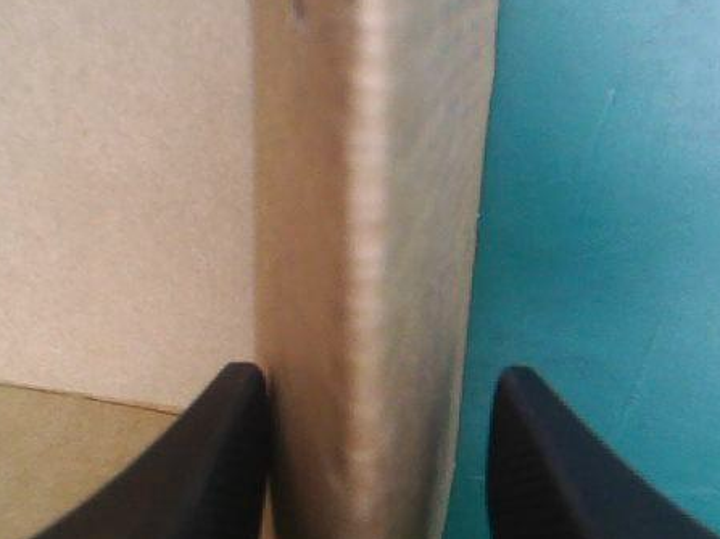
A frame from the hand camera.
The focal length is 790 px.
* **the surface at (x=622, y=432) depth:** 173 mm
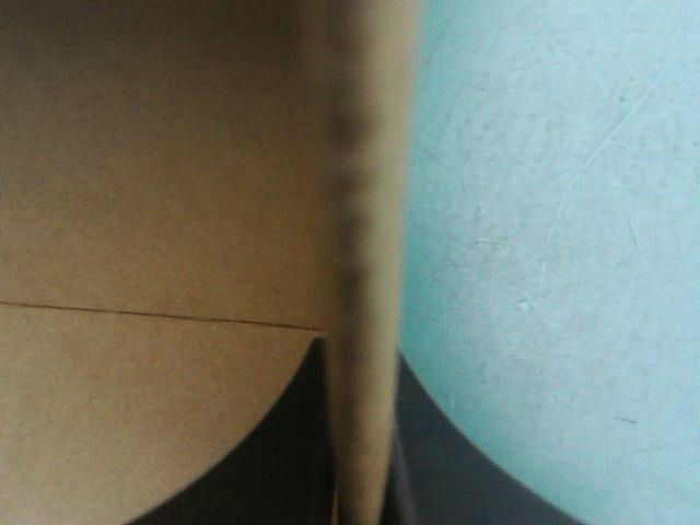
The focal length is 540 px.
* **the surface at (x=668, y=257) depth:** 188 mm
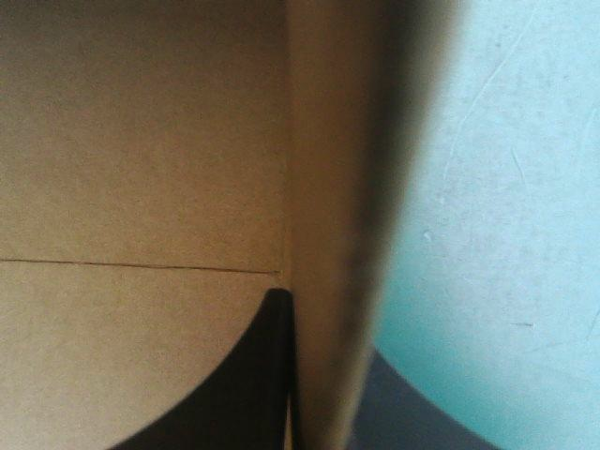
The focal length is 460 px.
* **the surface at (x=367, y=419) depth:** 67 mm
